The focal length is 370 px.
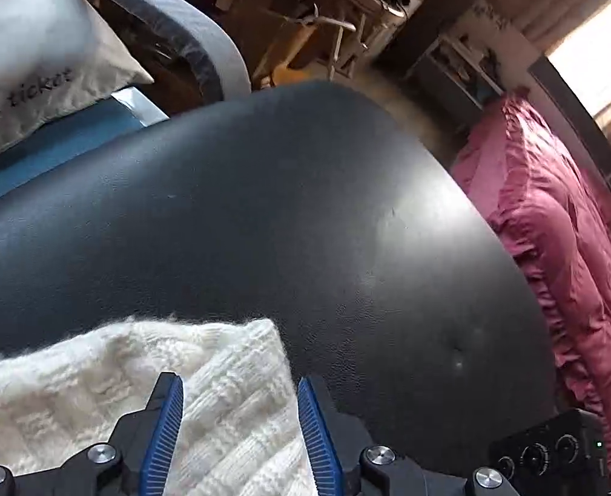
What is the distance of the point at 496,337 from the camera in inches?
15.39

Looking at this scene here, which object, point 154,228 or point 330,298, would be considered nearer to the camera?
point 154,228

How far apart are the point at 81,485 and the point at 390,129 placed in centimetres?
50.3

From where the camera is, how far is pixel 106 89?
454mm

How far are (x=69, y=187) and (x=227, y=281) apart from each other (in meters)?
0.12

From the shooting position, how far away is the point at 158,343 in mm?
169

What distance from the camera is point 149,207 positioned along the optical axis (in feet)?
0.75

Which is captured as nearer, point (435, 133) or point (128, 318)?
point (128, 318)

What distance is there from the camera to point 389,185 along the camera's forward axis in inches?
15.82

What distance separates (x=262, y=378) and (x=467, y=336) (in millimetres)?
260

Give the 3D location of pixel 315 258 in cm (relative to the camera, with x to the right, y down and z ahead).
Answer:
(0.8, 0.8, 28.7)

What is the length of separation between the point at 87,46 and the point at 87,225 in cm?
37.7

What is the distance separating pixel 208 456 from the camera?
152mm

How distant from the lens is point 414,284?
340mm

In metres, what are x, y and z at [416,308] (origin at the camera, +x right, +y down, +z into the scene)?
(0.102, 0.053, 0.326)

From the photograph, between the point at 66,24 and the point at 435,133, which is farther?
the point at 435,133

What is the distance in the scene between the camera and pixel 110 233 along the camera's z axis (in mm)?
206

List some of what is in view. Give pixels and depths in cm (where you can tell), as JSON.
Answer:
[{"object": "black leather-topped counter", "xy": [239, 221], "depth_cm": 26.4}, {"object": "cream cable-knit sweater", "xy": [27, 429]}]
